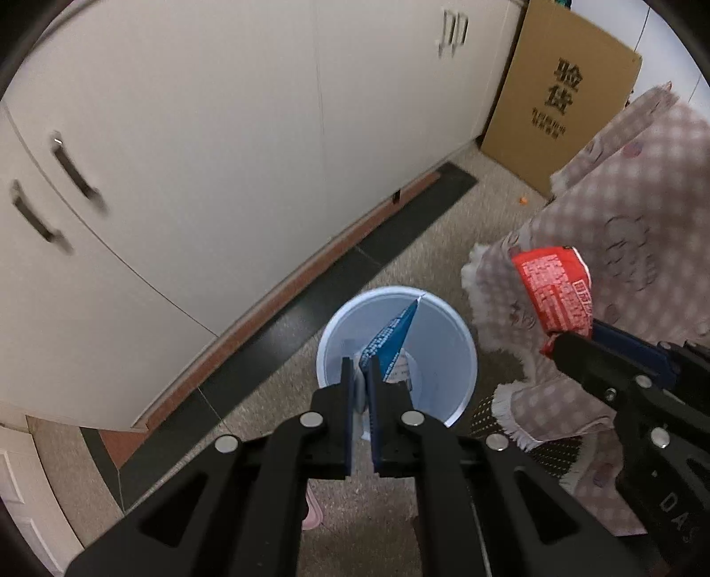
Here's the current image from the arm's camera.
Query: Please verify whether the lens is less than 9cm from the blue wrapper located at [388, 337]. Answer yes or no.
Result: no
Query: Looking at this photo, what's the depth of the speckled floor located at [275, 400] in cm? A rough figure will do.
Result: roughly 60cm
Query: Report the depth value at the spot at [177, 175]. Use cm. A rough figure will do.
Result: roughly 26cm
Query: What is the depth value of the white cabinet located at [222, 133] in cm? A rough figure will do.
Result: roughly 27cm
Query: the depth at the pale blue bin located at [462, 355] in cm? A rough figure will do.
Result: roughly 42cm
